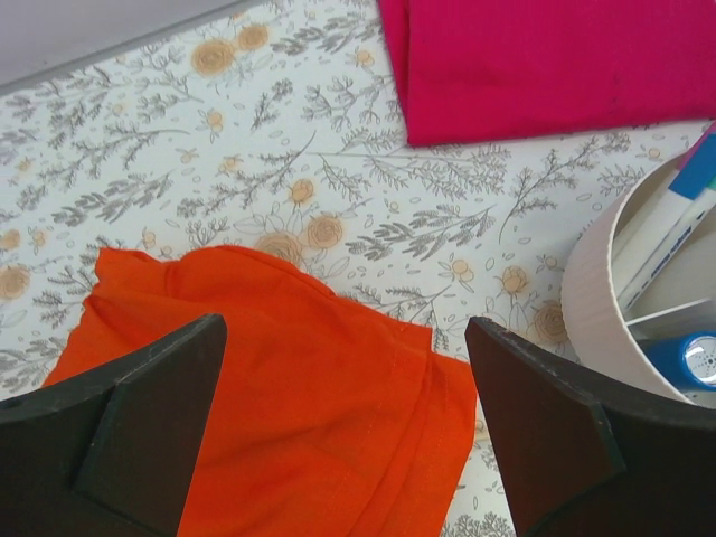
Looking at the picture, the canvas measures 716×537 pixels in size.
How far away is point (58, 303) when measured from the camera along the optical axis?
344 mm

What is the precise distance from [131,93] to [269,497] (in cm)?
35.6

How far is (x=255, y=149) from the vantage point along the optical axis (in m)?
0.361

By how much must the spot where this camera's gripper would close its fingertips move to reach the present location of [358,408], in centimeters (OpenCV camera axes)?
(0.7, 6.1, 10.4)

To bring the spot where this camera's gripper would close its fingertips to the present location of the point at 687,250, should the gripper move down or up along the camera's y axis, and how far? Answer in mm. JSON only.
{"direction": "up", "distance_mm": 30}

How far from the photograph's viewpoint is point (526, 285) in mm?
307

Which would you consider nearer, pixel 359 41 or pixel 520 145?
pixel 520 145

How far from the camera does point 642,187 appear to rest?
23.4 centimetres

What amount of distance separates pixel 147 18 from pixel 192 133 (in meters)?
0.143

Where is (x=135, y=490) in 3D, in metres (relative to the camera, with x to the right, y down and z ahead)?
(-0.044, 0.045, 0.089)

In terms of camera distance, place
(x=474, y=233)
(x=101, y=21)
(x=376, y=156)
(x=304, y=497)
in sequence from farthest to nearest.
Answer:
1. (x=101, y=21)
2. (x=376, y=156)
3. (x=474, y=233)
4. (x=304, y=497)

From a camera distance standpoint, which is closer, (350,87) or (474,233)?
(474,233)

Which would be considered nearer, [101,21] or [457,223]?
[457,223]

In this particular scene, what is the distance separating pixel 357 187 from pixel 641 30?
0.247 metres

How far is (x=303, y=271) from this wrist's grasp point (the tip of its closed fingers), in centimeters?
18.3

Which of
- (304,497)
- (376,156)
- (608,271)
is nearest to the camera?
(608,271)

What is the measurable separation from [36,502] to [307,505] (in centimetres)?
21.2

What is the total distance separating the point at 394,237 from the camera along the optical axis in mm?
328

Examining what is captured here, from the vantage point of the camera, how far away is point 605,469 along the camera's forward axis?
70 mm

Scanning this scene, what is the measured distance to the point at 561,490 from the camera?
85 mm

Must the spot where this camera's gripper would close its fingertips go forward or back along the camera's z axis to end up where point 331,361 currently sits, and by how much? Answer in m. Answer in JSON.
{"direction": "forward", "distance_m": 0.121}

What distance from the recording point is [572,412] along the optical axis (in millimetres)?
81

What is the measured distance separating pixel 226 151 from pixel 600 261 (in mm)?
286

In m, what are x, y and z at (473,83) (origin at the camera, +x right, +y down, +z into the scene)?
(0.096, -0.145, 0.334)

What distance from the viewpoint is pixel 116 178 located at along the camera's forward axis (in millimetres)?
369

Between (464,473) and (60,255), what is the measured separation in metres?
0.350

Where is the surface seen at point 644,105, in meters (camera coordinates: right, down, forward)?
(0.215, -0.121, 0.315)
